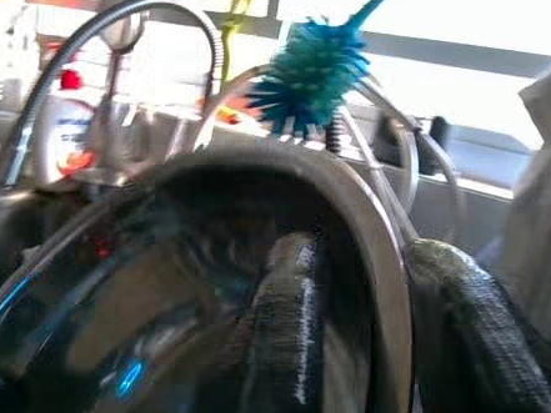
sensor-to-point <89, 322> distance (centimetres): 18
point <19, 391> depth (from camera) (centimetres): 15
point <116, 87> distance from viewpoint (centimetres): 66
nearer the camera, point <345, 25> or point <284, 16>: point <345, 25>
3D distance between point <244, 40> and point <19, 391> (centimetres): 50
point <106, 231> camera distance (centimetres): 18
point <244, 40> z distance from camera (centimetres): 58
